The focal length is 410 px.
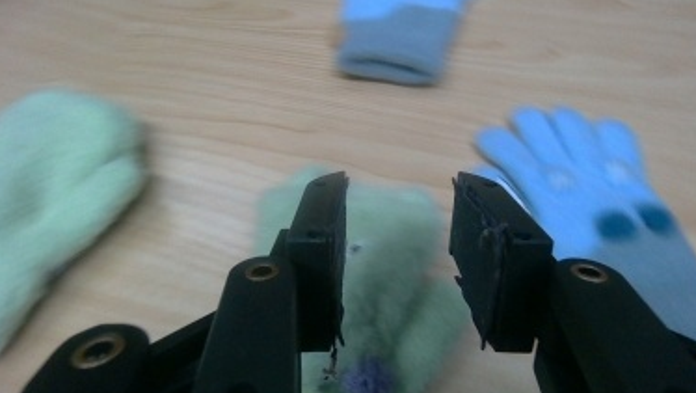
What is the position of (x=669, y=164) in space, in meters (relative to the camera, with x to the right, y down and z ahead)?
(0.153, -0.015, 0.186)

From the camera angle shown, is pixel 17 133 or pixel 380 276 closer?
pixel 380 276

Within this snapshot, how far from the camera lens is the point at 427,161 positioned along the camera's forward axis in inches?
7.56

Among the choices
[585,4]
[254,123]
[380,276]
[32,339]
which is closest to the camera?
[380,276]

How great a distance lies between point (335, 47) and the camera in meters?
0.241

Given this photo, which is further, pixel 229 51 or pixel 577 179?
pixel 229 51

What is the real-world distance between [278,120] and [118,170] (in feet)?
0.254

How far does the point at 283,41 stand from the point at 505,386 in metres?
0.214

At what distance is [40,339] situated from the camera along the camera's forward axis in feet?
0.503

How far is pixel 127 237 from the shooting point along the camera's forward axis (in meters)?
0.175

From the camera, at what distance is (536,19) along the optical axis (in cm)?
25.1

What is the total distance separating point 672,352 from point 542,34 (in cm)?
24.1

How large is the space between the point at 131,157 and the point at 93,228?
0.034 metres

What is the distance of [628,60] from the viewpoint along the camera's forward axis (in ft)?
0.747

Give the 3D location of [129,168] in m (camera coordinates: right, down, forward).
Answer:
(-0.091, -0.012, 0.170)

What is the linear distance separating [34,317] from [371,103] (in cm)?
17.3

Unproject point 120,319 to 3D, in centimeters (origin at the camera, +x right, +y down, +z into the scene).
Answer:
(-8.6, 4.7, 15.6)

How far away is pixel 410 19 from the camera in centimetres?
23.1

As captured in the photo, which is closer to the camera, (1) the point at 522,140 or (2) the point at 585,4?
(1) the point at 522,140

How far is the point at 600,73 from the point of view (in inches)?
8.76

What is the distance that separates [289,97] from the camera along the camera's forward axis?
0.718 feet

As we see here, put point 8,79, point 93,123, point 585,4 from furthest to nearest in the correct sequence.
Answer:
1. point 585,4
2. point 8,79
3. point 93,123

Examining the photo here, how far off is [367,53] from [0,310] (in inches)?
7.29
